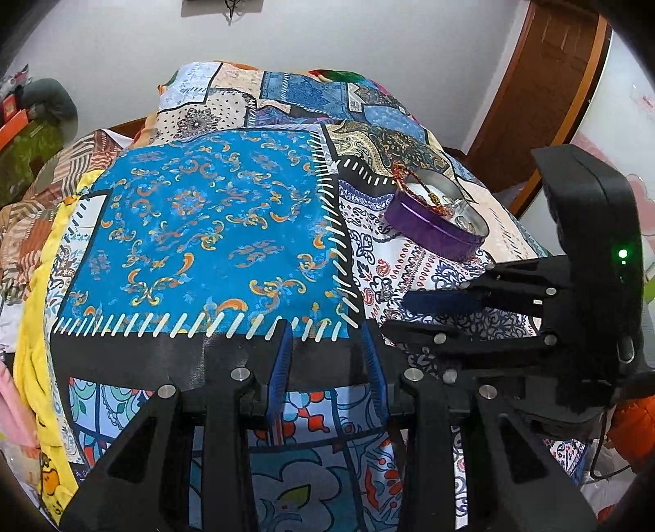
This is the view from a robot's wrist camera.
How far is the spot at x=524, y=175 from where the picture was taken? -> 55.1 inches
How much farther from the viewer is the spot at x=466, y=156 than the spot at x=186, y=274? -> 71.4 inches
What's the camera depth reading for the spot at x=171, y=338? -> 4.0 inches
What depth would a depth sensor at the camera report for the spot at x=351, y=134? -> 10.6 inches
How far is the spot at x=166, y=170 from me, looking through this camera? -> 7.6 inches
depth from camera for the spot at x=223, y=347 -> 4.3 inches
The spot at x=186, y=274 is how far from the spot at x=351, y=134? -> 9.4 inches
